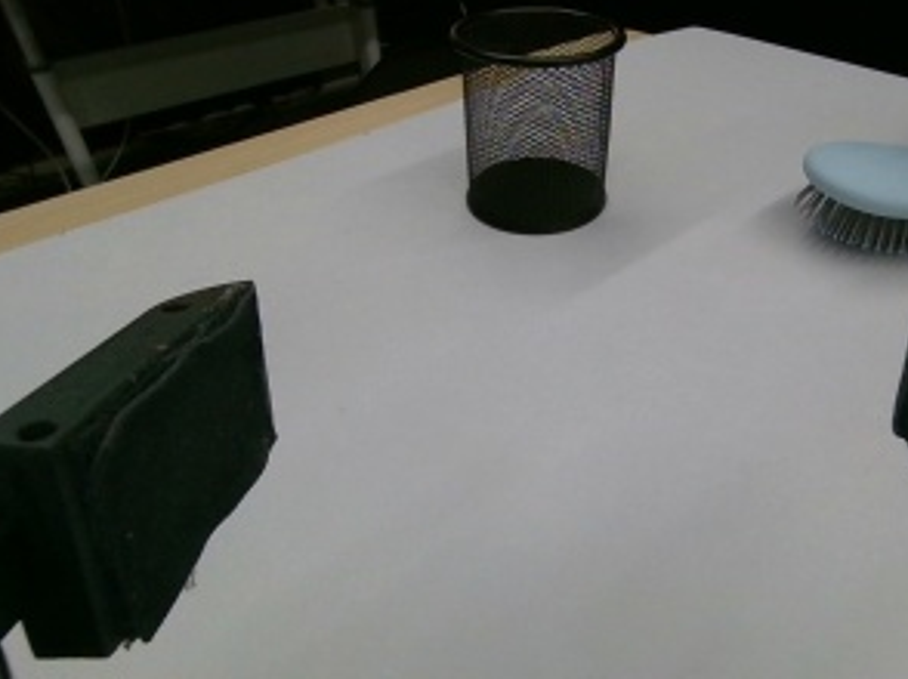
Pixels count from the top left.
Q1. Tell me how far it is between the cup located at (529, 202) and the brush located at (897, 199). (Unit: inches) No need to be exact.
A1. Roughly 7 in.

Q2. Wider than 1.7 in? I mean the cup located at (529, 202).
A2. yes

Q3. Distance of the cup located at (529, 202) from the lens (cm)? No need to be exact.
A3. It's 36 cm away.

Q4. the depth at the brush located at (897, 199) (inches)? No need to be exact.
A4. About 13 in.

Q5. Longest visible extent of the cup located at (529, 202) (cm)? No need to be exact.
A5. Probably 13 cm.

